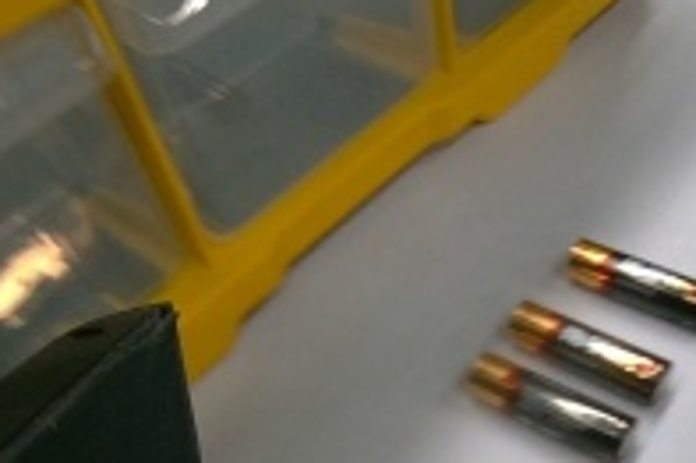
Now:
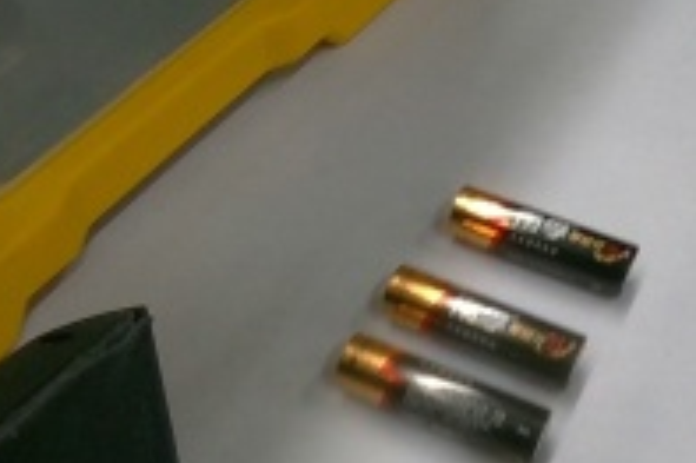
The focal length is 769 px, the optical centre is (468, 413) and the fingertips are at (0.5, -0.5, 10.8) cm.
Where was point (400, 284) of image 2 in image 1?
[523, 315]
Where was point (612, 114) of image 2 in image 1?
out of view
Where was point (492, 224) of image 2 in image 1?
[601, 269]
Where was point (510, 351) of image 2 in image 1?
[607, 371]
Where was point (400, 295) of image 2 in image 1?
[522, 323]
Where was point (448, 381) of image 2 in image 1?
[553, 392]
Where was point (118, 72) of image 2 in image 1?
[318, 147]
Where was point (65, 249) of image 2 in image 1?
[269, 280]
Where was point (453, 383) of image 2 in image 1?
[558, 394]
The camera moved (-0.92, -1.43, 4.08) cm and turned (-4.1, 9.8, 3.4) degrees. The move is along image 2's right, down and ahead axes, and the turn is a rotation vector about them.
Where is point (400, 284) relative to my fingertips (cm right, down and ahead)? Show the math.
Same point in image 1: (523, 315)
Lens distortion: small
Corrected for the turn = (523, 315) rotated by (4.1, -9.8, -3.4) degrees = (383, 259)
Shift in y = 259 - 284 = -25 px
Pixels from centre = 259 - 413 = -154 px
Depth = (focal length · move down - pixels from centre · move ahead) / shift = (769 · (-1.43) - (-154) · 4.08) / (-25) = (-1099.67 - (-628.32)) / (-25) = -471.35 / (-25) = 18.9 cm
Right of the camera = (x - centre x) · depth / focal length = (400 - 468) · 18.9 / 769 = -1.7 cm
Down from the camera = (y - centre y) · depth / focal length = (284 - 413) · 18.9 / 769 = -3.2 cm
Offset = (right, down, depth) - fingertips = (-1.7, -3.2, 18.9) - (0.5, -0.5, 10.8) = (-2.2, -2.7, 8.1) cm
Is that point where the fingertips would close? no
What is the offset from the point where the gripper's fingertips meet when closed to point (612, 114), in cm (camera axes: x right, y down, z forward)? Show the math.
Same point in image 1: out of view, so can't triangulate
Depth ≈ 24.1 cm
Right of the camera = (x - centre x) · depth / focal length = (612 - 468) · 24.1 / 769 = 4.5 cm
Down from the camera = (y - centre y) · depth / focal length = (114 - 413) · 24.1 / 769 = -9.4 cm
Offset = (right, down, depth) - fingertips = (4.5, -9.4, 24.1) - (0.5, -0.5, 10.8) = (4.0, -8.9, 13.3) cm
Is that point where the fingertips would close? no
